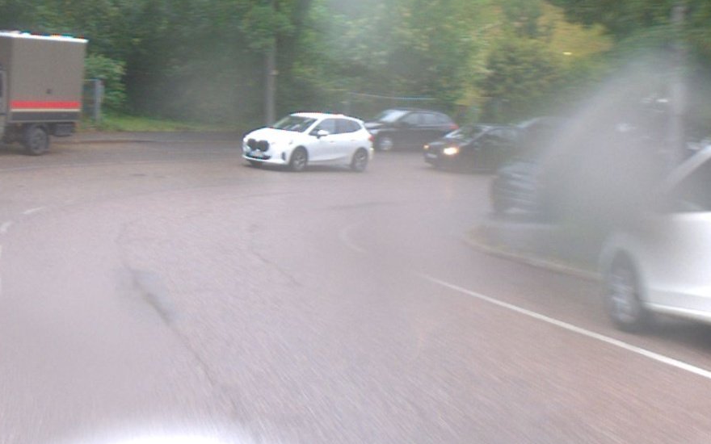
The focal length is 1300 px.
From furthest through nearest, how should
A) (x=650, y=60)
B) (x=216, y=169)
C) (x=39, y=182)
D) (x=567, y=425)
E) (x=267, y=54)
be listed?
(x=267, y=54) > (x=216, y=169) > (x=39, y=182) > (x=650, y=60) > (x=567, y=425)

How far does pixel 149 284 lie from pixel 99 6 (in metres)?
39.0

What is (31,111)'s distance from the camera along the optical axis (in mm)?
33851

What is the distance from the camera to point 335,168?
37402 mm

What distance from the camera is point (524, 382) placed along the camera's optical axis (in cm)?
776

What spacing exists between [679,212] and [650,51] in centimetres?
980

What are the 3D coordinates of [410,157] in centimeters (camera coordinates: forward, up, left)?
(4307, 203, -181)

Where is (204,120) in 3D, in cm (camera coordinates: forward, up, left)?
(4829, 360, 560)

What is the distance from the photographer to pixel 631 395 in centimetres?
739

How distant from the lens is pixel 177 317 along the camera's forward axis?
10.2 metres

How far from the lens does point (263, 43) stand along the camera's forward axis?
143ft

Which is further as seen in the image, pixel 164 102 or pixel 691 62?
pixel 164 102

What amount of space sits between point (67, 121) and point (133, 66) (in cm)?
1515

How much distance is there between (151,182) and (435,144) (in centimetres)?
1617

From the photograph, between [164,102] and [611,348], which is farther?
[164,102]

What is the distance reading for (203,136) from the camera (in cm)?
4347

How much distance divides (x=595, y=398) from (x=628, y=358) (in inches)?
51.7

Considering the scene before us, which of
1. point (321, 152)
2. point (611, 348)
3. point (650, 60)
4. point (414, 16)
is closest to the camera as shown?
point (611, 348)

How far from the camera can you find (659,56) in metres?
19.2

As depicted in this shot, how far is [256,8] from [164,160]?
10298mm

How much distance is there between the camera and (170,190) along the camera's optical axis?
1036 inches

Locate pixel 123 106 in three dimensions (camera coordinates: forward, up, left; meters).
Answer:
(50.87, 4.30, 9.15)

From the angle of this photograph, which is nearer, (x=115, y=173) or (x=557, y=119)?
(x=115, y=173)
